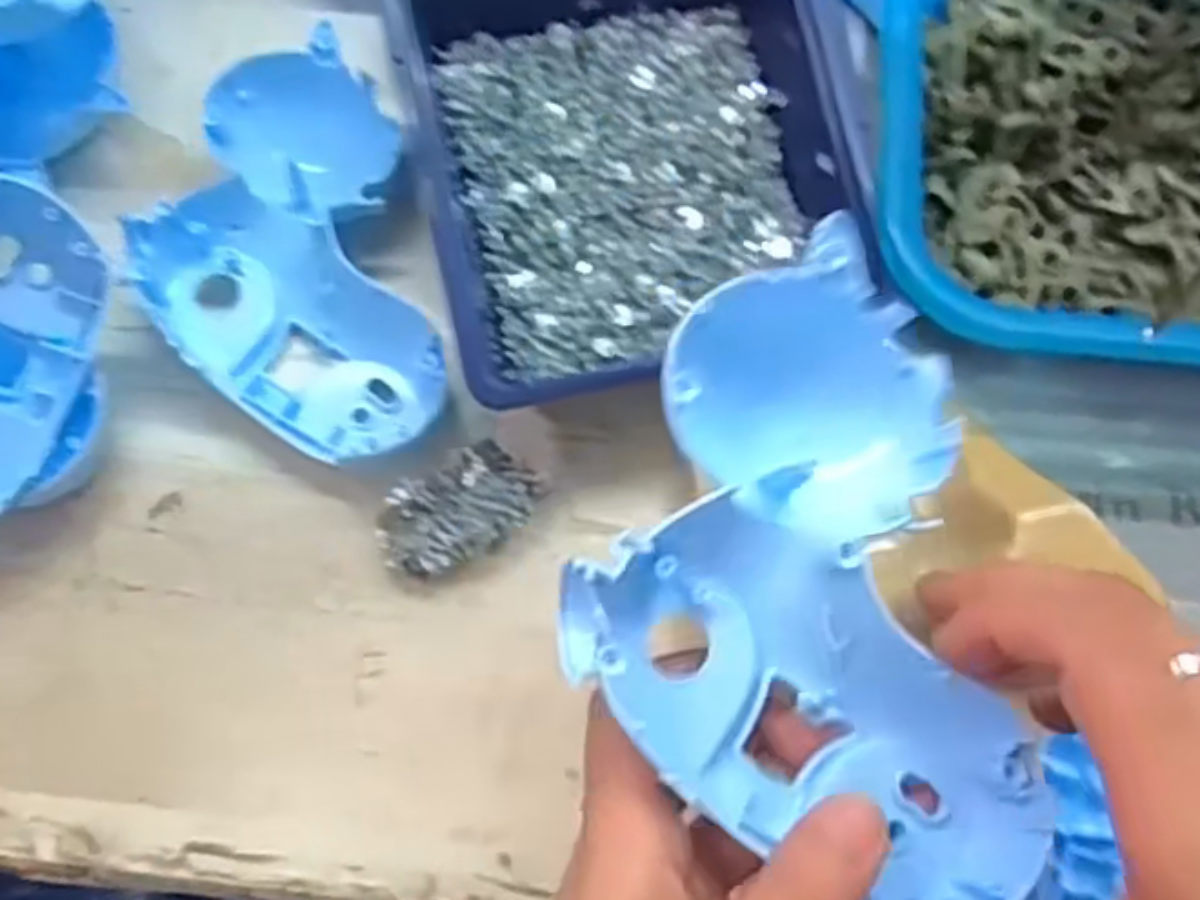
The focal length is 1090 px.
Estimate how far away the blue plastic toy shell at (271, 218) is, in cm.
38.7
